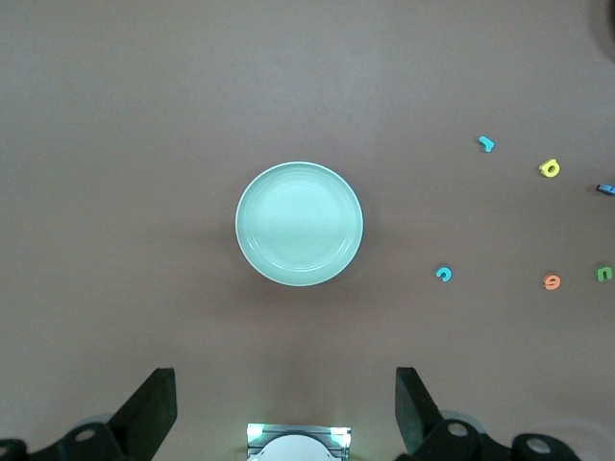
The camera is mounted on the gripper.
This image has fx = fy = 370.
Distance from the spot at pixel (481, 378) to the spot at pixel (243, 311), in mm? Roughly is fine. Answer in JSON.
=> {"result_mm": 451}
Distance from the spot at pixel (382, 33) to the spot at pixel (252, 178), in mm? Roughly is fine. Answer in JSON.
=> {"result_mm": 286}
Distance from the spot at pixel (314, 254) to the spot at pixel (102, 207), in mm? Roughly is fine. Answer in JSON.
=> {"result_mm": 349}
is the spot at pixel (481, 378) nearer to camera compared to the spot at pixel (382, 33)
Answer in JSON.
=> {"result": false}
is the spot at pixel (314, 254) closer than 800 millimetres to the camera
Answer in JSON.
=> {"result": true}
